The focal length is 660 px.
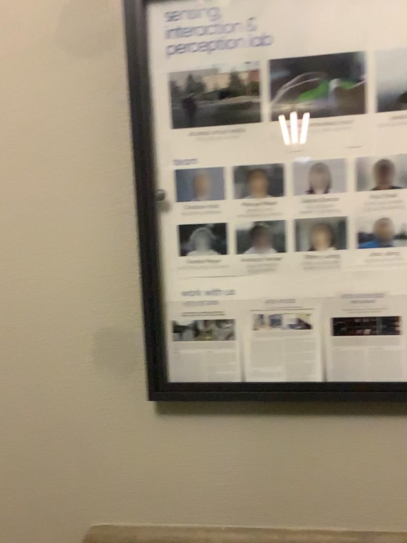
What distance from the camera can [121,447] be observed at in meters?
1.89

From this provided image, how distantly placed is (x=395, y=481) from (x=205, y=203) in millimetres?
907

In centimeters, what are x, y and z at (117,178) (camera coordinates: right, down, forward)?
(-23, -25, 183)

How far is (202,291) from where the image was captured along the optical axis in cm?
181

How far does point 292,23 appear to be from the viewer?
5.57ft

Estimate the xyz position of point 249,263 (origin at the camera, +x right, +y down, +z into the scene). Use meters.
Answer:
(0.12, -0.02, 1.77)

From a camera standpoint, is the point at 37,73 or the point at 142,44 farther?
the point at 37,73

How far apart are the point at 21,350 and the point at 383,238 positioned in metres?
1.07

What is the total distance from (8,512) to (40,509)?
0.10 metres

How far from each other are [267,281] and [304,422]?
0.40 metres

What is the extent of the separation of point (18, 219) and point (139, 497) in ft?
2.86

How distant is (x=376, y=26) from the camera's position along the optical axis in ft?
5.45

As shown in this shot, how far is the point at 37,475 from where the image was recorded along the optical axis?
195cm

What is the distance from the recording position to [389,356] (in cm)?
171

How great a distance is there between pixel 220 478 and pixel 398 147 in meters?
1.02

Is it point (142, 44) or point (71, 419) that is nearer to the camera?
point (142, 44)

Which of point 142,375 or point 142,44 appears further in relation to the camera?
point 142,375

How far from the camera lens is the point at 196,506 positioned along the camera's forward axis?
1.86 metres

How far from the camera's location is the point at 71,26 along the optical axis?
182cm

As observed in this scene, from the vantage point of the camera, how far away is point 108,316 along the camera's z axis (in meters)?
1.87

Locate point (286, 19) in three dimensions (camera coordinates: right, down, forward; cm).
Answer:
(21, -64, 170)
